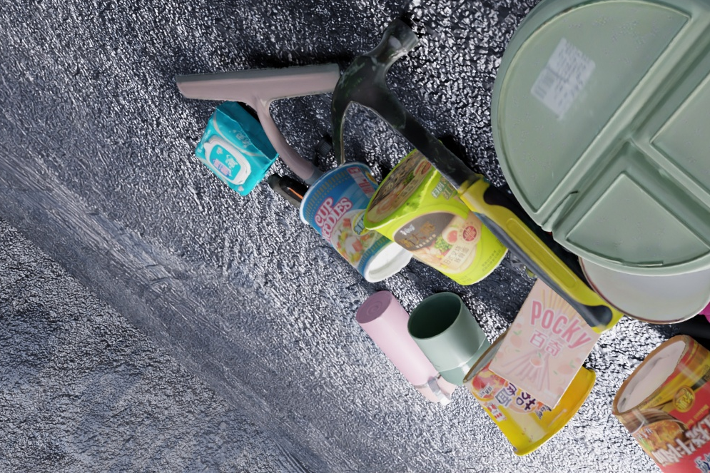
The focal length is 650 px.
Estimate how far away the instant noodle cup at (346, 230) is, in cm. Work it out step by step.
Edge pixels: (317, 179), (408, 263)
Real size across the line of sight ≈ 13.7 cm
Size in pixels = √((408 − 317)² + (263 − 179)²) = 124 px
Distance from the camera = focal length × real size / size in pixels = 650 × 13.7 / 124 = 71.8 cm
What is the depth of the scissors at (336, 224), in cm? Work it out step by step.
Edge pixels: (276, 174), (376, 282)
Real size across the line of sight ≈ 18.7 cm
Size in pixels = √((376 − 276)² + (282 − 174)²) = 147 px
Distance from the camera = focal length × real size / size in pixels = 650 × 18.7 / 147 = 82.7 cm
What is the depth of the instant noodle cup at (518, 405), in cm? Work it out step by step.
Edge pixels: (593, 370), (514, 454)
Real size across the line of sight ≈ 13.9 cm
Size in pixels = √((593 − 514)² + (454 − 370)²) = 115 px
Distance from the camera = focal length × real size / size in pixels = 650 × 13.9 / 115 = 78.6 cm
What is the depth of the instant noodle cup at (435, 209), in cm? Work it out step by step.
Edge pixels: (383, 179), (483, 279)
Real size across the line of sight ≈ 14.2 cm
Size in pixels = √((483 − 383)² + (279 − 179)²) = 141 px
Distance from the camera = focal length × real size / size in pixels = 650 × 14.2 / 141 = 65.5 cm
